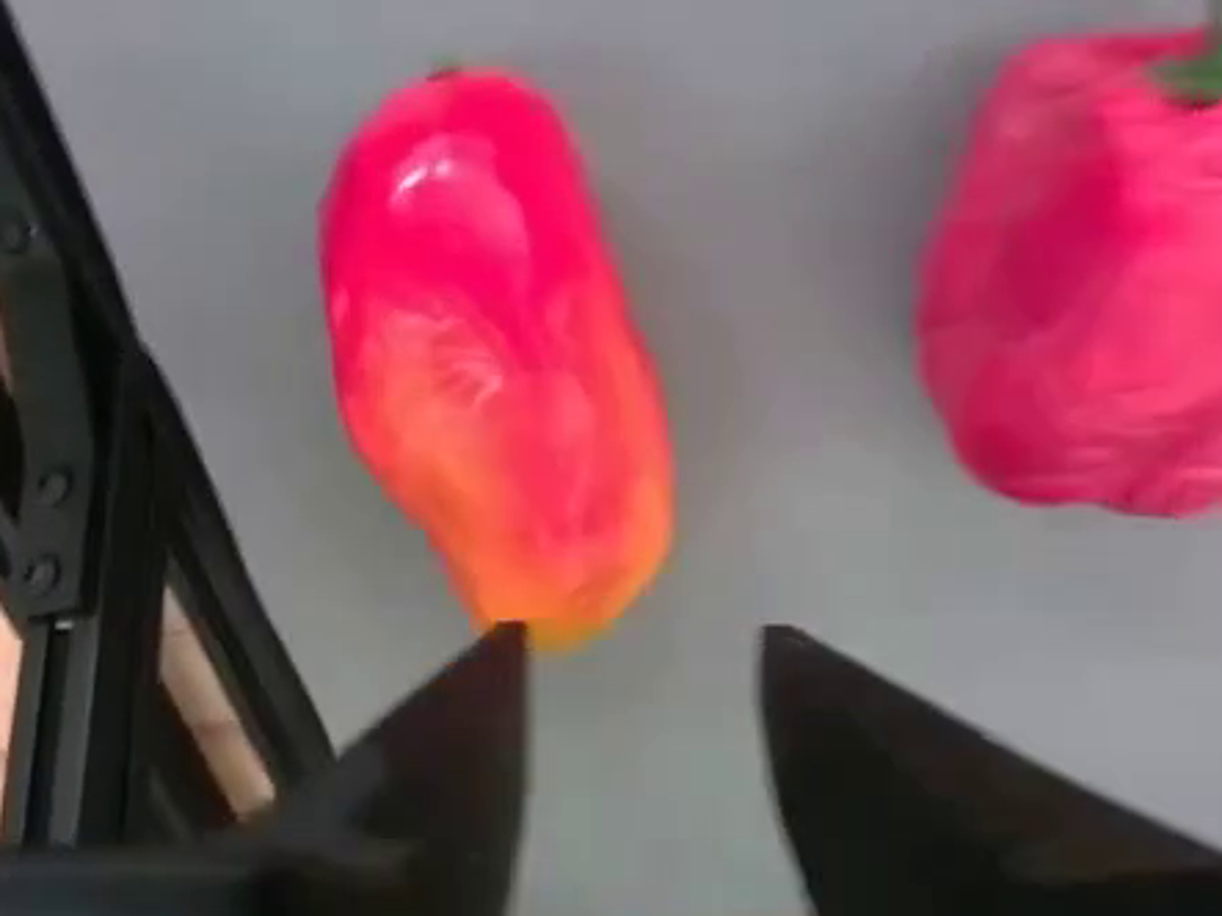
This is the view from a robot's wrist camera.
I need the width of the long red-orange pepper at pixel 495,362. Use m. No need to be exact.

0.05 meters

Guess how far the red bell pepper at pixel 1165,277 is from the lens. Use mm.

It's roughly 118 millimeters from the lens.

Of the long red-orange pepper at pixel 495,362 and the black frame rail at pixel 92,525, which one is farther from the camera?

The more distant is the black frame rail.

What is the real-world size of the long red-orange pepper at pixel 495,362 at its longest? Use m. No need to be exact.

About 0.10 meters.

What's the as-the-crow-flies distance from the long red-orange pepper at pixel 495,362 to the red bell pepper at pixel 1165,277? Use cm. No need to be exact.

10 centimeters or so.

